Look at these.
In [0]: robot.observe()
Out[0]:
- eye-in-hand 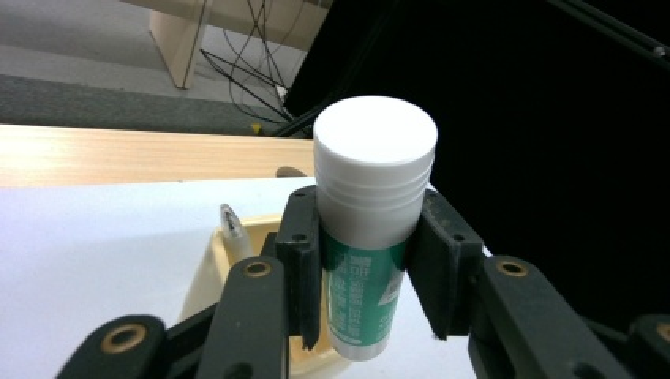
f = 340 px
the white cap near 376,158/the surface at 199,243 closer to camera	The white cap near 376,158.
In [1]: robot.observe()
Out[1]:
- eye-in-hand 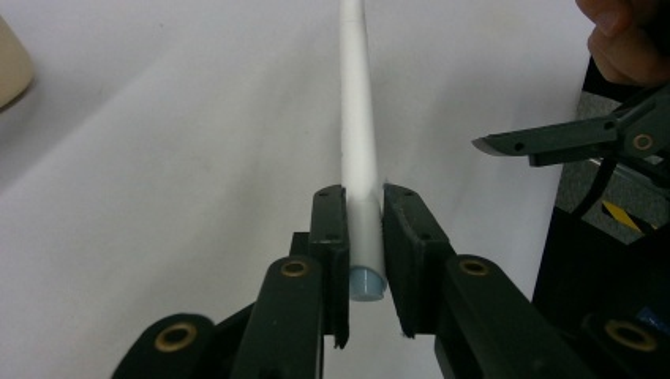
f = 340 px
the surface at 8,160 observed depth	16.9 centimeters.
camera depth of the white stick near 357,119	10.8 centimeters.
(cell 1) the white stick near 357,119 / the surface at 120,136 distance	14.5 centimeters.
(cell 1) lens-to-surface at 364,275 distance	8.5 centimeters.
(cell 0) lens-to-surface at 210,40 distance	208.5 centimeters.
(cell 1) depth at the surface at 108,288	15.3 centimeters.
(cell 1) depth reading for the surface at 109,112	18.9 centimeters.
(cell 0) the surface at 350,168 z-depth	7.3 centimeters.
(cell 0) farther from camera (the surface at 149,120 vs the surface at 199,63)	The surface at 199,63.
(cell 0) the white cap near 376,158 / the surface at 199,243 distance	25.7 centimeters.
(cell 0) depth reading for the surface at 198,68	183.5 centimeters.
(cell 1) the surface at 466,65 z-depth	25.5 centimeters.
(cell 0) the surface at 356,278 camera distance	9.4 centimeters.
